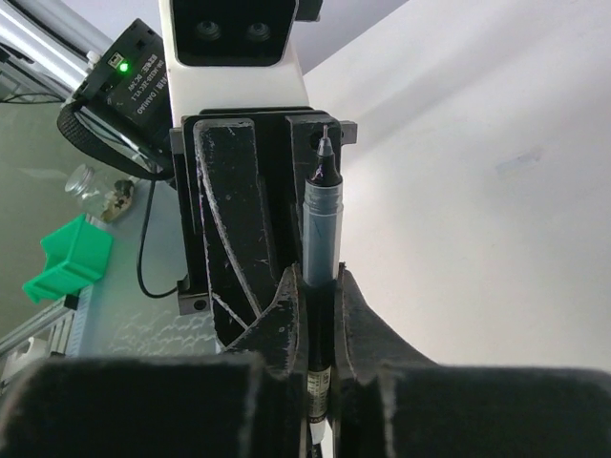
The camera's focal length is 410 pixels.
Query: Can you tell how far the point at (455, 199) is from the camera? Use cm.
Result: The point at (455, 199) sits about 44.2 cm away.
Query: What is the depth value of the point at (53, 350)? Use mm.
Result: It's roughly 801 mm from the lens.
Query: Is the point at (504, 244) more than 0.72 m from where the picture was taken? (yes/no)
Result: No.
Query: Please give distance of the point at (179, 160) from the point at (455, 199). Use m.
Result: It's about 0.348 m.
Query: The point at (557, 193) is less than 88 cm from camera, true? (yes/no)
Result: Yes.
